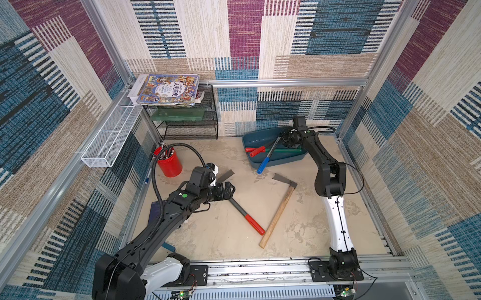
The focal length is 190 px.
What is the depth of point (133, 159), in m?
1.00
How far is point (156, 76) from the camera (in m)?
0.86
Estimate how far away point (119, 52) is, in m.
0.84
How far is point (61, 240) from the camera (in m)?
0.60
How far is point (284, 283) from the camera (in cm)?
73.3
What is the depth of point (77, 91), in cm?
66.1
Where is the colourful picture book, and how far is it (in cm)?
(178, 90), 81.2 cm
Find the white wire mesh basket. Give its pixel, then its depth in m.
(112, 137), 0.764 m
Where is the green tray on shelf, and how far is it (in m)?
(172, 114), 1.018 m
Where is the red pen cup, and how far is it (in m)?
(169, 162), 0.947 m
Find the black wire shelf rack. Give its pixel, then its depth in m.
(206, 129), 1.223 m
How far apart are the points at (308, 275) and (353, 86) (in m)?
0.94
